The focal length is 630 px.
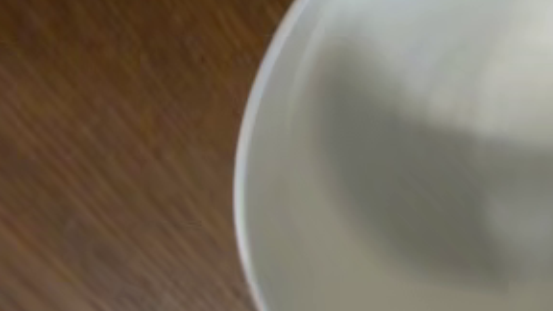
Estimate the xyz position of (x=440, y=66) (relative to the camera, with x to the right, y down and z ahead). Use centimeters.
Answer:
(3.7, -2.0, 13.7)

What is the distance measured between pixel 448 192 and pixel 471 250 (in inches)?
0.72

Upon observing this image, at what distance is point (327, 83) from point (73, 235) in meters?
0.070

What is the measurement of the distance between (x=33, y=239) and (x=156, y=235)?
1.10 inches

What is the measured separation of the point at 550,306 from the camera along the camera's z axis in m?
0.155

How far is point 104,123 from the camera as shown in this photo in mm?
146

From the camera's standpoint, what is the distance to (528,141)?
0.143 metres

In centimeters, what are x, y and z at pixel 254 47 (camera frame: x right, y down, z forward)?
(-0.4, -2.4, 13.8)

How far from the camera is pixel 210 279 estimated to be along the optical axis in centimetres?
16.2

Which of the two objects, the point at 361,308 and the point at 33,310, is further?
the point at 33,310

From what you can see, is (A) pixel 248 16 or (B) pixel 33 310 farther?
(B) pixel 33 310

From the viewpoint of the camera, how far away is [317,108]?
0.142 meters

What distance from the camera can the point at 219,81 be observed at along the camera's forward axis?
0.463ft

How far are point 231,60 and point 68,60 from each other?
1.34 inches

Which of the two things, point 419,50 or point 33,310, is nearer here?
point 419,50

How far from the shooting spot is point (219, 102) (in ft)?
0.470

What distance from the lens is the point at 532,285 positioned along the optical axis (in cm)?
15.8

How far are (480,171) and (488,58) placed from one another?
1.13 inches

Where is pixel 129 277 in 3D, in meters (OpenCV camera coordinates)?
(-0.035, 0.030, 0.162)

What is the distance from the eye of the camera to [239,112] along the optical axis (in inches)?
5.65
